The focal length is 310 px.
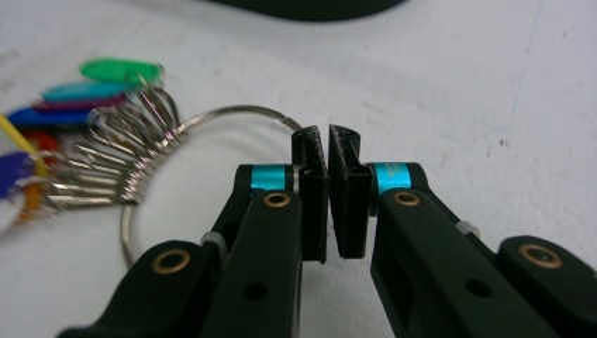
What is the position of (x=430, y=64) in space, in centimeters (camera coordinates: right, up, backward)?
(7.1, 5.6, -16.4)

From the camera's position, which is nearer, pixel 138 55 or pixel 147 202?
pixel 147 202

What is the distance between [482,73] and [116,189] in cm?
18.6

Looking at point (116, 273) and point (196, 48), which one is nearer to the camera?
point (116, 273)

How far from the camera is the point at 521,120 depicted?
0.463 ft

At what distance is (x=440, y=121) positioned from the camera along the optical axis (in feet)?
0.472

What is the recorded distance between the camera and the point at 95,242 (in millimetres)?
125

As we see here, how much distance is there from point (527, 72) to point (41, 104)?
24.8cm

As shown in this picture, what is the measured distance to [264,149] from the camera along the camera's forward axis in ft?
0.470

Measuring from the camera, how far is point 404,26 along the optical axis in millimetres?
182

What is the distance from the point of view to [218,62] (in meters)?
0.177

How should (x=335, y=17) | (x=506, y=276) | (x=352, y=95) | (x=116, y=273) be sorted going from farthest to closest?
(x=335, y=17) → (x=352, y=95) → (x=116, y=273) → (x=506, y=276)

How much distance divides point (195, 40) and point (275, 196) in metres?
0.154

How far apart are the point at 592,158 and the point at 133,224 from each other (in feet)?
0.642

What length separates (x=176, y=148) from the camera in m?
0.147

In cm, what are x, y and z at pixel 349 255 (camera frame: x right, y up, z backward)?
(1.6, -2.6, -9.2)

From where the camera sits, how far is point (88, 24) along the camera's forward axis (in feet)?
0.681
